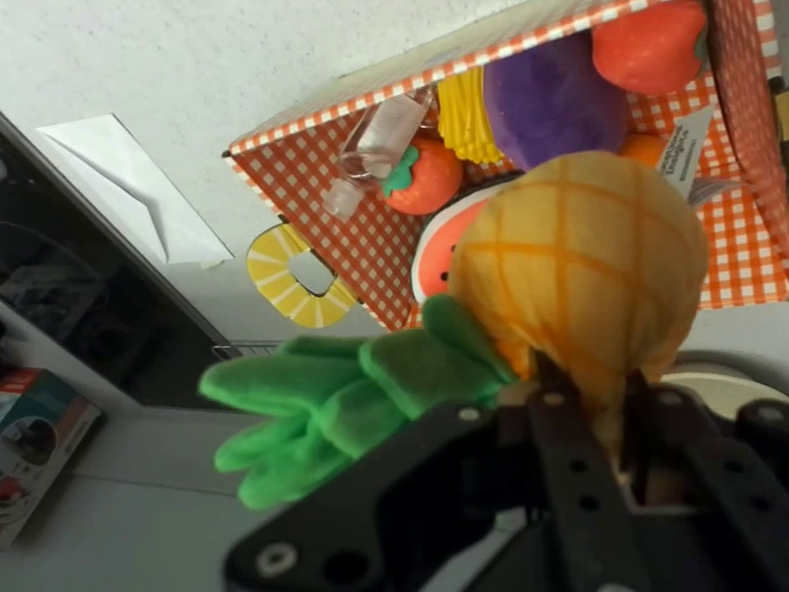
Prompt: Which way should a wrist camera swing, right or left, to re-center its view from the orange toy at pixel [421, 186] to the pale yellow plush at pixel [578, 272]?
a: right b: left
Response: a

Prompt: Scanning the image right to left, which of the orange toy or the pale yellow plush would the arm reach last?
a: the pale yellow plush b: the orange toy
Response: b

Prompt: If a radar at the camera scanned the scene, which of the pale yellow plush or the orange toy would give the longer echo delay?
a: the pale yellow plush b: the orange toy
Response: b

